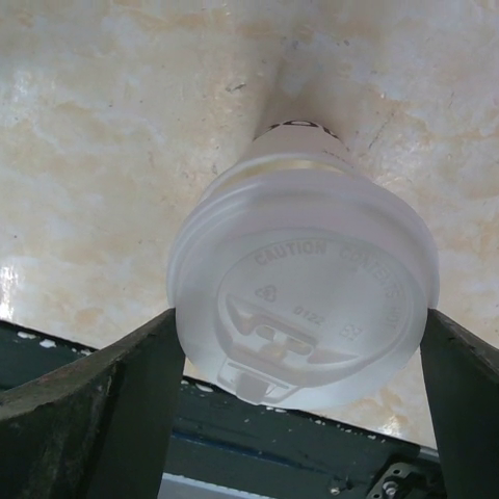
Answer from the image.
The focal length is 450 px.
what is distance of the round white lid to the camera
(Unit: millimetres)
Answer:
129 millimetres.
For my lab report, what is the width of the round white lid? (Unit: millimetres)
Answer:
83 millimetres.
